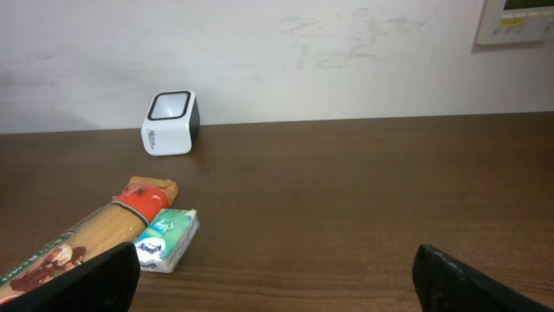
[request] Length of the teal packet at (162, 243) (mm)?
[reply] 75 millimetres
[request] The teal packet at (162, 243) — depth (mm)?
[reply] 299 millimetres
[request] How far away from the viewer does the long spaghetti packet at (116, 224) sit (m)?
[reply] 0.326 metres
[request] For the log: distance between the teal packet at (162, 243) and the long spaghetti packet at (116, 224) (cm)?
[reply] 7.1 centimetres
